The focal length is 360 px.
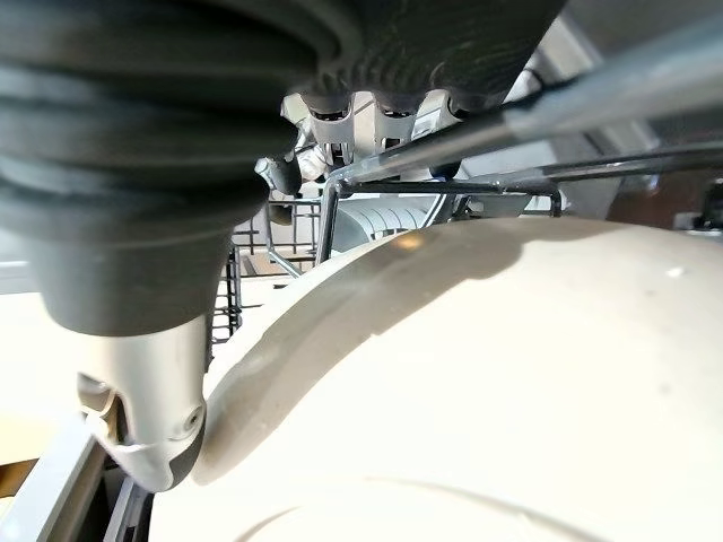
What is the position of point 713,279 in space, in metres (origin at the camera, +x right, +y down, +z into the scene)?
(0.082, -0.002, 0.079)

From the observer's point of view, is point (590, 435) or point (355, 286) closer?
point (590, 435)

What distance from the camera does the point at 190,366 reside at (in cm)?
7.6

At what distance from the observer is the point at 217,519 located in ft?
0.304

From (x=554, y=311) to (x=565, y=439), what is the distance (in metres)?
0.028

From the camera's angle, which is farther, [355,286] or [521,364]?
[355,286]

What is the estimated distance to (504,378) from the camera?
2.78 inches

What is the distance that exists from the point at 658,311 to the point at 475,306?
0.035 metres

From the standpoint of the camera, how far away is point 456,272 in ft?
0.302

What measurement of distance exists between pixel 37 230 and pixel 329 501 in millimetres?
74

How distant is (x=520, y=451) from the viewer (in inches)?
2.45

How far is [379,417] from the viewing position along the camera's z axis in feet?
0.263

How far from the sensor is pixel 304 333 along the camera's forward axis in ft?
0.314

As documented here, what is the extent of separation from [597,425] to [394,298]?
0.048 meters

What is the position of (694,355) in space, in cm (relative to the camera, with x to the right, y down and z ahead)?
(6.4, 1.2, 6.5)

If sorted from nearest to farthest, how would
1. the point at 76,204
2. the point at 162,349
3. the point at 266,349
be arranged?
the point at 76,204
the point at 162,349
the point at 266,349

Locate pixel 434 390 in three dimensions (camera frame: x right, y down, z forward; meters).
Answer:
(0.019, 0.021, 0.074)

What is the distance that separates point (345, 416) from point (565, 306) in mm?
55

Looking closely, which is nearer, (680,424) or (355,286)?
(680,424)

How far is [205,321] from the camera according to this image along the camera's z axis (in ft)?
0.246

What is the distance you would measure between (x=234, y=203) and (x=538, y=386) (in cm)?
6.5

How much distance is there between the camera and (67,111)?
4.4 centimetres

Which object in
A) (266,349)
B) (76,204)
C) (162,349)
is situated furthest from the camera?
(266,349)
